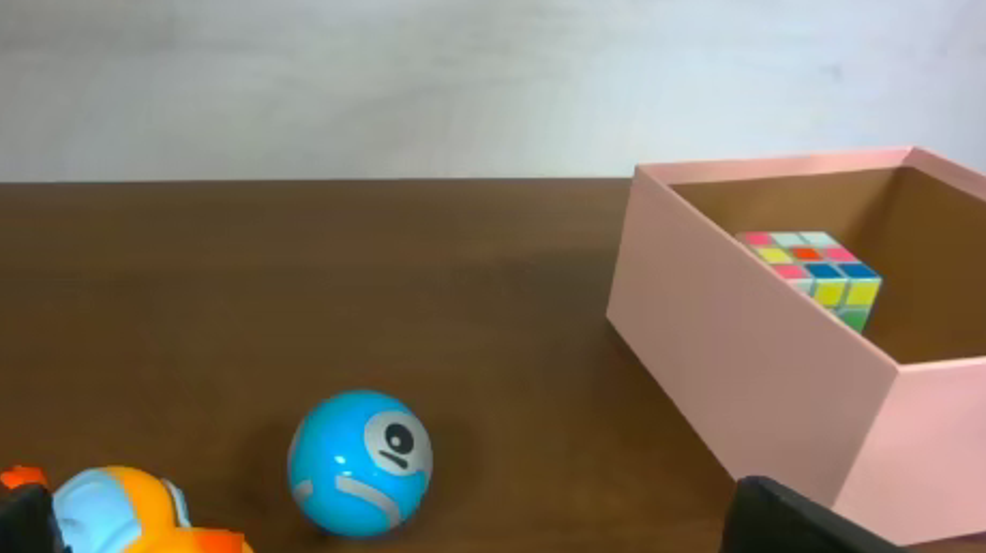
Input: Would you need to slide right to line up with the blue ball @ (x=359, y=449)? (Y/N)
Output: N
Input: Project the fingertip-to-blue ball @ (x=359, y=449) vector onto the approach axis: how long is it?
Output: About 13.4 centimetres.
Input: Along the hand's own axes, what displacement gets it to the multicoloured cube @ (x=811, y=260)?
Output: Right 22.6 centimetres; down 9.0 centimetres; forward 27.5 centimetres.
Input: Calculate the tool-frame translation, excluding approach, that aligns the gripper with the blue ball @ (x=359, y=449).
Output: Left 1.5 centimetres; down 10.2 centimetres.
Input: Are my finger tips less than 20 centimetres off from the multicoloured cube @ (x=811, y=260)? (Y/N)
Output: N
